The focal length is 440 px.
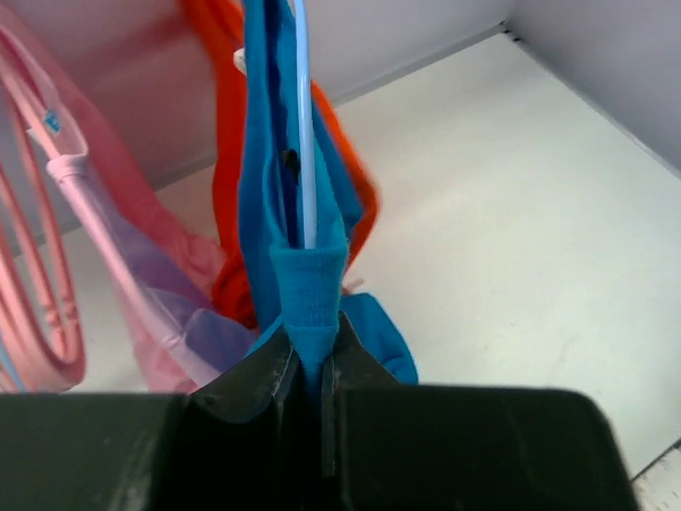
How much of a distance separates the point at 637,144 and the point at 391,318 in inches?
21.54

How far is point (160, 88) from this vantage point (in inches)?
24.54

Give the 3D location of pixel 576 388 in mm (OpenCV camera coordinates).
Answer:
(307, 173, 573)

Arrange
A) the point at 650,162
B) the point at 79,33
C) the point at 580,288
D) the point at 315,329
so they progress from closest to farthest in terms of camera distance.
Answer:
the point at 315,329, the point at 79,33, the point at 580,288, the point at 650,162

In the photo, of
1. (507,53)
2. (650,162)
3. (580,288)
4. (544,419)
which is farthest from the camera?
(507,53)

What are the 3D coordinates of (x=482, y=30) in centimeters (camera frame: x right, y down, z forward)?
(29.0, -46.2, 91.7)

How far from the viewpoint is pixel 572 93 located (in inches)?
32.73

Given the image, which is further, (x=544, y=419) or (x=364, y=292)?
(x=364, y=292)

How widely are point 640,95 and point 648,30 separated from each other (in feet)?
0.34

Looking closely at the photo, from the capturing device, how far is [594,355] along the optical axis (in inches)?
23.37

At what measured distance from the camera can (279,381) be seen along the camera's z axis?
0.09 metres

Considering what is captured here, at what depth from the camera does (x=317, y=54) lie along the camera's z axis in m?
0.74

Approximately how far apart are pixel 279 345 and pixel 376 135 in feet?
2.35

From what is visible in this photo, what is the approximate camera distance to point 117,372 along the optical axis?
0.58 m

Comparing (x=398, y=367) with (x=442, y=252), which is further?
(x=442, y=252)

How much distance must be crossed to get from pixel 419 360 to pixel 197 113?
19.68 inches

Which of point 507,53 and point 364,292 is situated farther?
point 507,53

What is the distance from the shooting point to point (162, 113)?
2.146 ft

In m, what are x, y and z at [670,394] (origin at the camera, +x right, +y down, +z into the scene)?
(0.427, 0.180, 0.568)

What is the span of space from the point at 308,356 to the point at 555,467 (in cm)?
7.8

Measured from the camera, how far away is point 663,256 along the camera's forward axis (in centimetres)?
66.7

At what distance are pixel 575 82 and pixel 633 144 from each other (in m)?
0.17

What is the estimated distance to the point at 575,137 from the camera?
0.78 m
